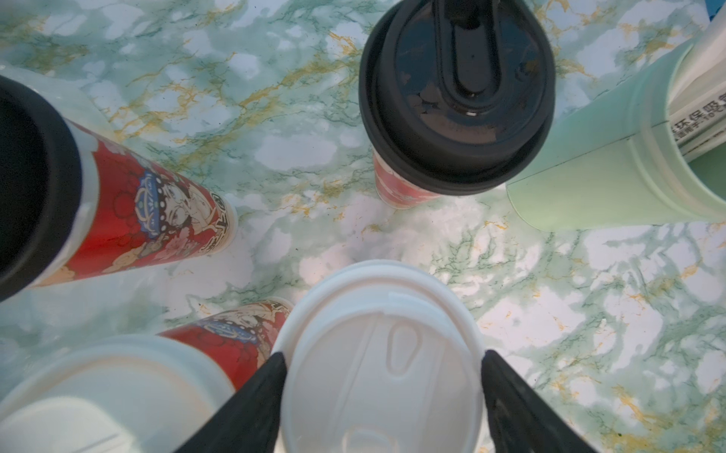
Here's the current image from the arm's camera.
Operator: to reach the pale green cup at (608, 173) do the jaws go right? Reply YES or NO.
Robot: YES
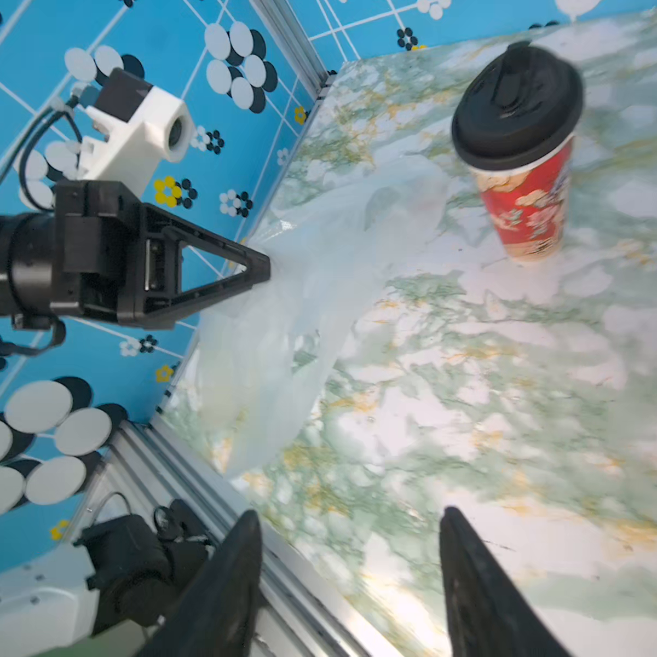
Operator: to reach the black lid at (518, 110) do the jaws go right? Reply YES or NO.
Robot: YES
